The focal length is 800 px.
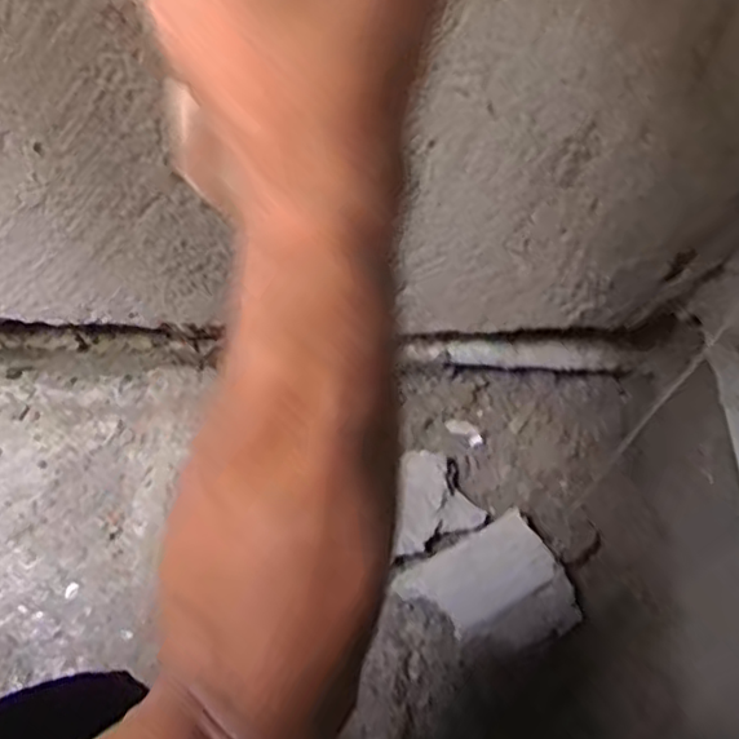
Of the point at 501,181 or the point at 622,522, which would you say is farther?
the point at 622,522

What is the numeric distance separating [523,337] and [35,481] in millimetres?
494

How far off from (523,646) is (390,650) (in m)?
0.12

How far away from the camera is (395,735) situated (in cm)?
63.6

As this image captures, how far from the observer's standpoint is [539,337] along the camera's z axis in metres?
0.73

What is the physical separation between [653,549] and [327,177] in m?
0.58

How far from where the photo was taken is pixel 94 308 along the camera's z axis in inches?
25.61

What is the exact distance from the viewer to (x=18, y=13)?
1.307 ft

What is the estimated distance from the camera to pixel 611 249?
1.900 feet

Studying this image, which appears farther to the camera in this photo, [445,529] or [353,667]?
[445,529]

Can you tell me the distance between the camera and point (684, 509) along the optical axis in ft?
2.18

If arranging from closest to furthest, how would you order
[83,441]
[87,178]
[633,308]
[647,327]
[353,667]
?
[353,667], [87,178], [633,308], [647,327], [83,441]

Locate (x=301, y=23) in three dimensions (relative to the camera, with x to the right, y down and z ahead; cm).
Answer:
(-1.4, -7.3, 16.7)

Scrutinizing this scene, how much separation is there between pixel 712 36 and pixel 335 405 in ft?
1.02

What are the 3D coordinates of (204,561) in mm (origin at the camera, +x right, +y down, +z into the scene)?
(-57, 66, 275)

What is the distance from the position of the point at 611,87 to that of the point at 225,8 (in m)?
0.33

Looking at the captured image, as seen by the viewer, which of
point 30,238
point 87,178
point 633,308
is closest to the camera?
point 87,178

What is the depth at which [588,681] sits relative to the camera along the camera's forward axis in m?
0.69

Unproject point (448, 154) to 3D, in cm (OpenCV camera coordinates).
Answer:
(4.8, -13.0, 48.3)

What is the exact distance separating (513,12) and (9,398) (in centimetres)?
64.3

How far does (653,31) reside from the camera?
40.8cm

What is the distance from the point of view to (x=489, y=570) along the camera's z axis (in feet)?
2.24

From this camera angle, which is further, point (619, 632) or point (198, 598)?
point (619, 632)
